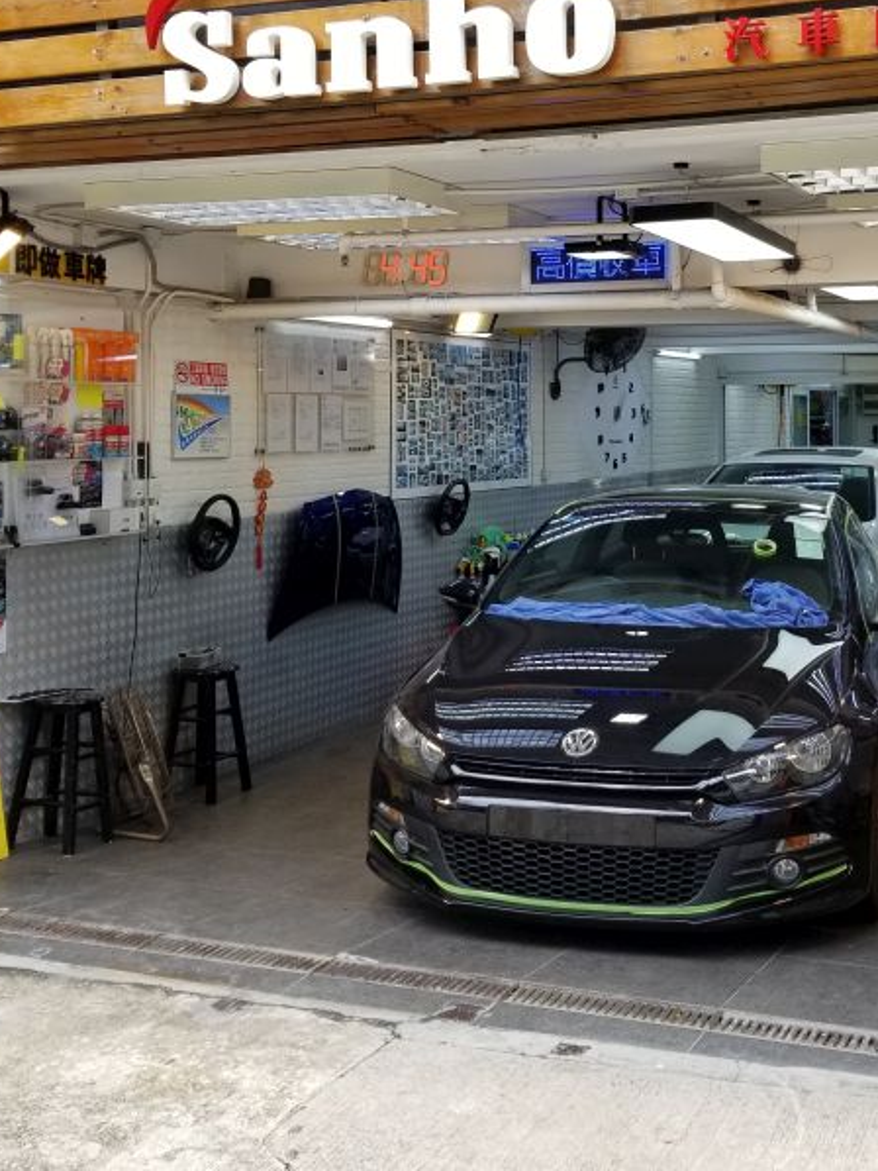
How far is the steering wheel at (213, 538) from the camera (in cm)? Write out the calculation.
Edge pixels: (226, 493), (200, 573)
Real span ≈ 39.4 cm
Apparent span = sqrt((226 - 200)^2 + (573 - 493)^2) = 84 px
Focal length ≈ 1470 px
Depth = focal length * real span / apparent span = 1470 * 39.4 / 84 = 689.5 cm
